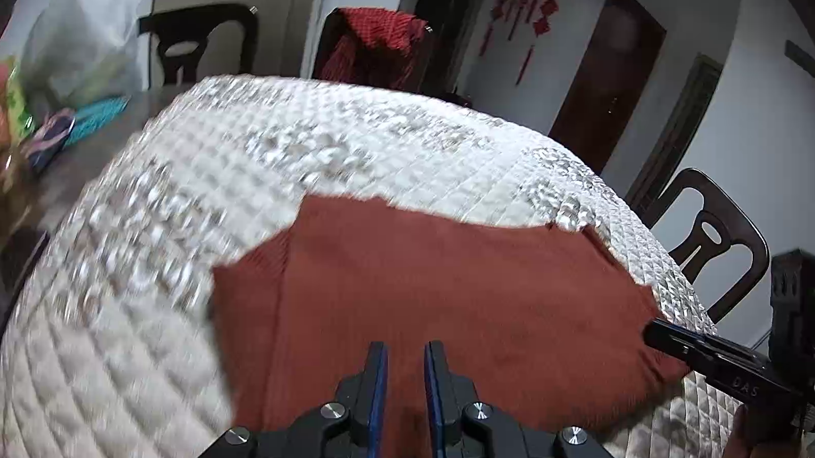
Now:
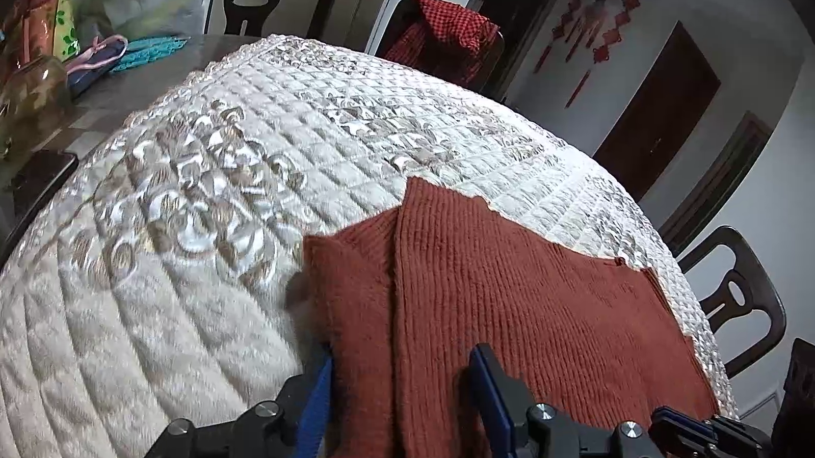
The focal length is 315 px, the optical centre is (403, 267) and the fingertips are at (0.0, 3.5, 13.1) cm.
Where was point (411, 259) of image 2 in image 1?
[299, 266]
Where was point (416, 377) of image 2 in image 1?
[296, 364]
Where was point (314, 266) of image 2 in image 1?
[219, 288]
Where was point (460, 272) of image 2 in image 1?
[348, 268]
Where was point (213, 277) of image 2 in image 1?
[155, 307]
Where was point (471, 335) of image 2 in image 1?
[356, 321]
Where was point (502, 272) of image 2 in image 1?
[395, 260]
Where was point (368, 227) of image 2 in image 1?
[269, 244]
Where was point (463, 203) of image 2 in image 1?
[356, 205]
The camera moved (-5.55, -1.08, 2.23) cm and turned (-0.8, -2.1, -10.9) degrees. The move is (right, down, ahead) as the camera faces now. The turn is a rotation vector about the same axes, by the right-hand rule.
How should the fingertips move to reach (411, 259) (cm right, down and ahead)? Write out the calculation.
Same point in image 1: (299, 266)
Lens distortion: small
Without the rotation = (299, 266) rotated by (0.8, 2.1, 10.9) degrees = (314, 243)
Disparity in x = 314 - 411 = -97 px
Pixels from centre = 314 - 403 = -89 px
Depth = (focal length × move right - pixels from centre × move ahead) / disparity = (315 × (-5.55) - (-89) × 2.23) / (-97) = (-1748.25 - (-198.47)) / (-97) = -1549.78 / (-97) = 16.0 cm
Right of the camera = (x - centre x) × depth / focal length = (411 - 403) × 16.0 / 315 = 0.4 cm
Down from the camera = (y - centre y) × depth / focal length = (259 - 267) × 16.0 / 315 = -0.4 cm
Offset = (right, down, depth) - fingertips = (0.4, -0.4, 16.0) - (0.0, 3.5, 13.1) = (0.4, -3.9, 2.9) cm
Would the fingertips close on that exact spot? no
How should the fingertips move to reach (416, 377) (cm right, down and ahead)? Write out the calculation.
Same point in image 1: (296, 364)
Lens distortion: too large to triangulate
Depth by eye ≈ 11.3 cm
Right of the camera ≈ 0.5 cm
Down from the camera ≈ 4.1 cm
Offset = (right, down, depth) - fingertips = (0.5, 4.1, 11.3) - (0.0, 3.5, 13.1) = (0.5, 0.6, -1.8) cm
Would the fingertips close on that exact spot? yes
